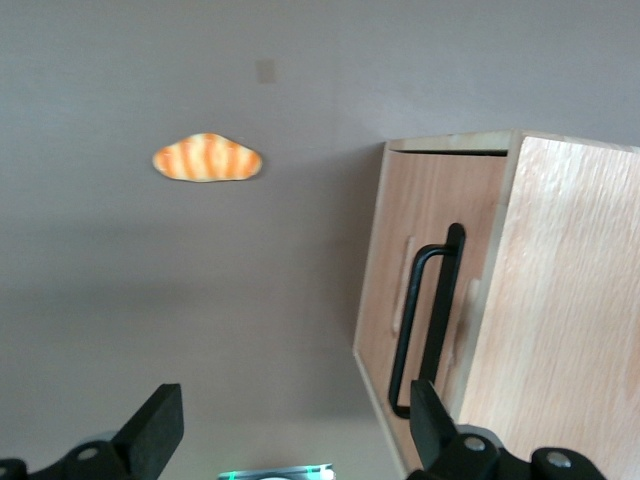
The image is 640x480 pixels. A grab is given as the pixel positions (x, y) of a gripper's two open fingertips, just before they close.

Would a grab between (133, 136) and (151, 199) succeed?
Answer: No

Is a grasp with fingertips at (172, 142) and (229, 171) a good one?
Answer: No

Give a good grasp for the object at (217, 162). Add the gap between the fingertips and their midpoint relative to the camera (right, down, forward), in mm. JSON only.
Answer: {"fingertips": [[206, 126], [213, 188]], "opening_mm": 83, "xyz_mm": [-155, -120, 528]}

